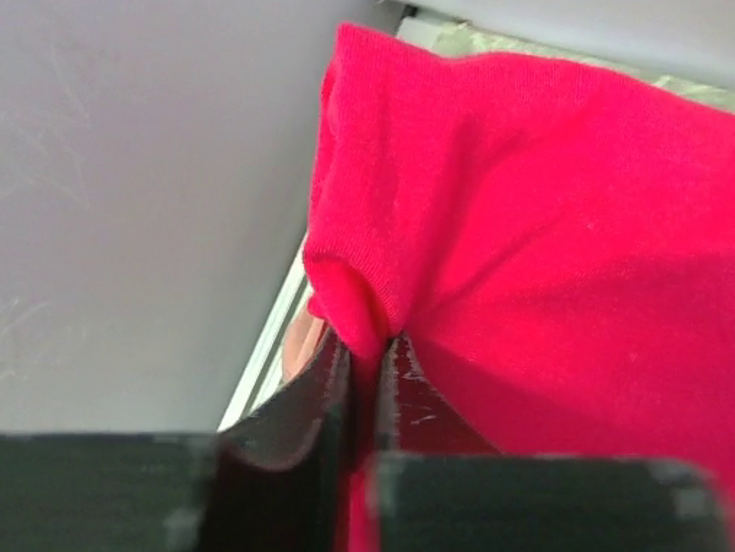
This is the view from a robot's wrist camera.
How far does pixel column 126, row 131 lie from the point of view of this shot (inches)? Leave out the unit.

9.4

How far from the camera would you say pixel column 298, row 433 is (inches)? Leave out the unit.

3.2

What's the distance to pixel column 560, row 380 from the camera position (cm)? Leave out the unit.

15.6

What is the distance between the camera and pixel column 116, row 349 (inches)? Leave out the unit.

11.0

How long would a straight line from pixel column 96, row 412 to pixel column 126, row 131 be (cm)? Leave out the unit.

13.9

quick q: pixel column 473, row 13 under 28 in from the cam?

Yes

